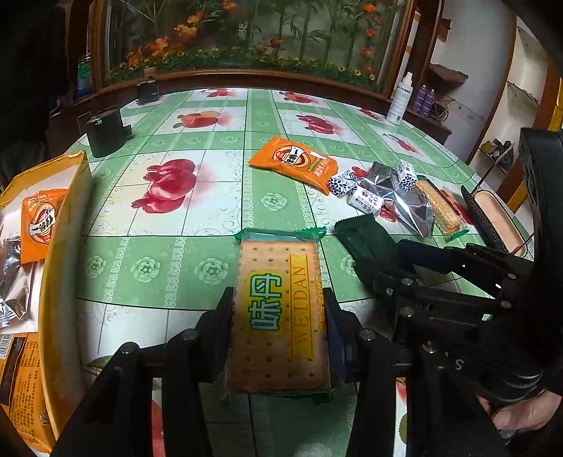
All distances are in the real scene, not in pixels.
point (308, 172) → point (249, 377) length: 19 centimetres
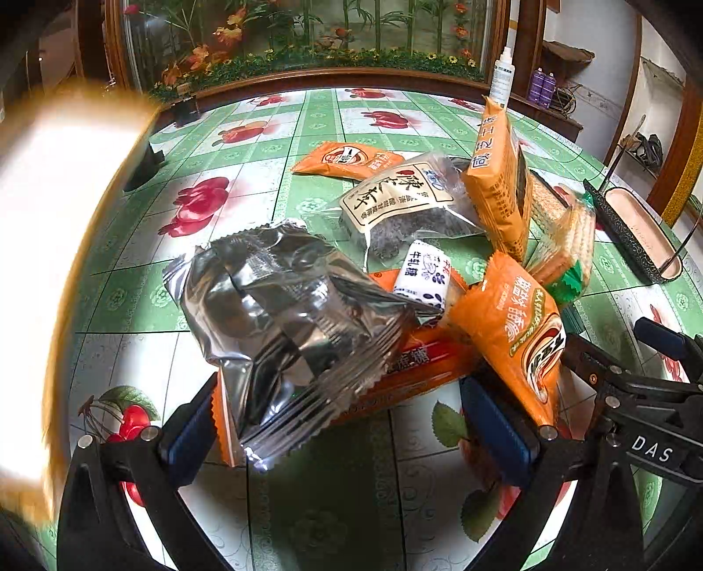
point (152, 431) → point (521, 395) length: 13 centimetres
